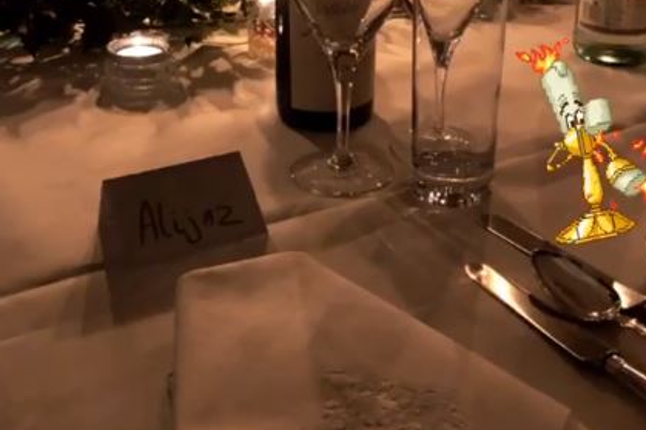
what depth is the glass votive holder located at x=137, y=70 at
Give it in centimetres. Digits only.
98.5
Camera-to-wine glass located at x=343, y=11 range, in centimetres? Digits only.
85.2
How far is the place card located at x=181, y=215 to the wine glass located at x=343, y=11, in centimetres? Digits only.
15.7
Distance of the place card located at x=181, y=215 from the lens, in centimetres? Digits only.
79.6
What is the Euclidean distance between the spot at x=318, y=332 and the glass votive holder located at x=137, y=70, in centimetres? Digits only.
35.2
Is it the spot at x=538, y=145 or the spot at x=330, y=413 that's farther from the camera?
spot at x=538, y=145
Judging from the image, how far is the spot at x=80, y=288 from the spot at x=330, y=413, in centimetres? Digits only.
18.5
